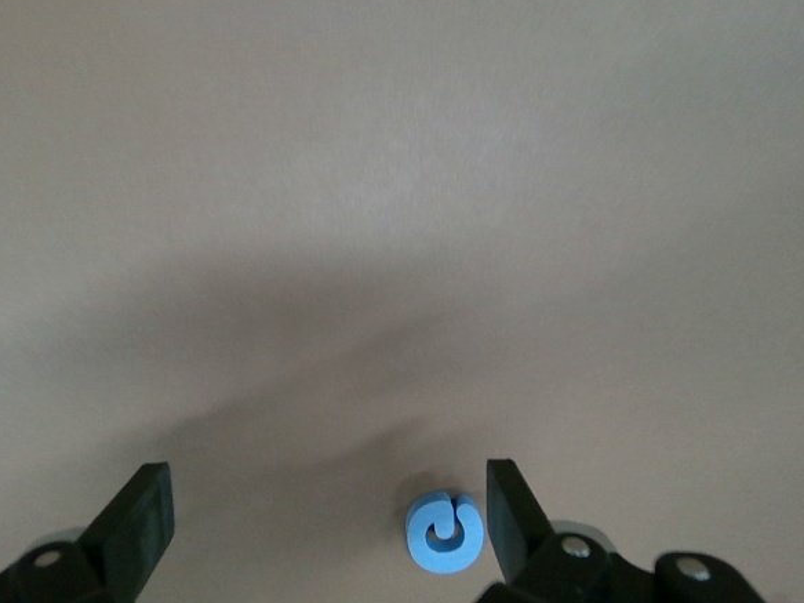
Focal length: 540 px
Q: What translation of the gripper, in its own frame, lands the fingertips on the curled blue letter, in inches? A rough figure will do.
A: right by 2; down by 2; forward by 2
